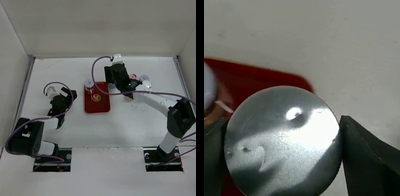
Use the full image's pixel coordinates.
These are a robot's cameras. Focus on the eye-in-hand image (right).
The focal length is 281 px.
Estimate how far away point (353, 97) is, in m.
0.355
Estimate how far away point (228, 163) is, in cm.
12.7
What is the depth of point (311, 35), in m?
0.382
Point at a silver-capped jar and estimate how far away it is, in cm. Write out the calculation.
Pixel: (279, 128)
Opposite edges: (223, 147), (342, 147)
Span in the image = 342 - 223 = 119 px
Actual span ~ 5.6 cm
Depth = focal length * actual span / span in the image = 281 * 5.6 / 119 = 13.2 cm
